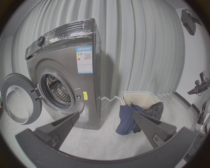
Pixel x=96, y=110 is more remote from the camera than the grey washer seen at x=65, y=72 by 0.102 m.
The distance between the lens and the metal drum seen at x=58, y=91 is 0.551 m.
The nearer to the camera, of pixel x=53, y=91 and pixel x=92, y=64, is pixel x=92, y=64.
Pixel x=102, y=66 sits 0.742 m from the camera.
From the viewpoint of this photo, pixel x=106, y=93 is 0.959 m away.
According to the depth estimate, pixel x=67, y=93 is 0.572 m from the camera.
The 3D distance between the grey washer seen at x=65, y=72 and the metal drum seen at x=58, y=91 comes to 0.500 m.
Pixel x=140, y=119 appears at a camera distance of 0.072 m.
